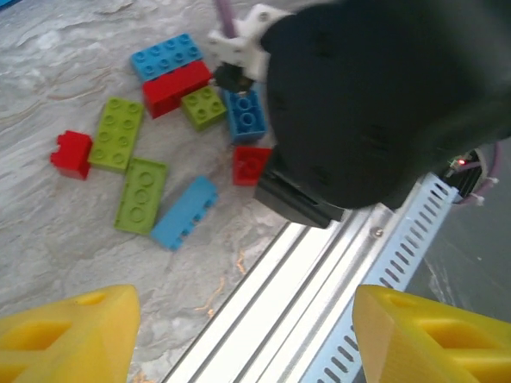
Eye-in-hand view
<question>Is the green brick at (146, 175)'s pixel x-coordinate less than half the image width?</question>
<answer>Yes.</answer>
<question>Should a hand pushing the light blue brick at (191, 206) toward the gripper rest on its left side, camera's view?</question>
<answer>Yes.</answer>
